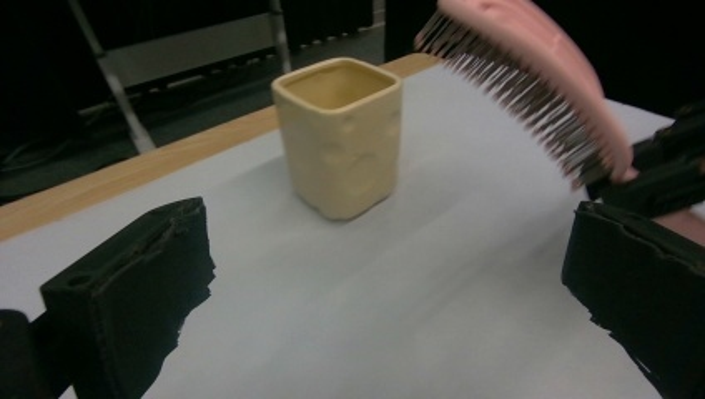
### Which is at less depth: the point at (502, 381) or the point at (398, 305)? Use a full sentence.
Between the point at (502, 381) and the point at (398, 305), the one that comes first in depth is the point at (502, 381).

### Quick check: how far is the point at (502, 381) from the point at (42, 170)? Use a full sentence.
Going straight from the point at (502, 381) to the point at (42, 170) covers 187.9 cm.

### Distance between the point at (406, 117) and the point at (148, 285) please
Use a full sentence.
The point at (406, 117) and the point at (148, 285) sit about 42.1 cm from each other.

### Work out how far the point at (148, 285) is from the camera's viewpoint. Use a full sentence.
From the viewpoint of this photo, the point at (148, 285) is 6.6 cm away.

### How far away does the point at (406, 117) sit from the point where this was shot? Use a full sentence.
The point at (406, 117) sits 45.6 cm from the camera.

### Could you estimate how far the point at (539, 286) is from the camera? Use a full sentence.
From the lens, the point at (539, 286) is about 26.5 cm away.

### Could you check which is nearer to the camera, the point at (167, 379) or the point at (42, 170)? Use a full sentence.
From the camera's viewpoint, the closer of the point at (167, 379) and the point at (42, 170) is the point at (167, 379).

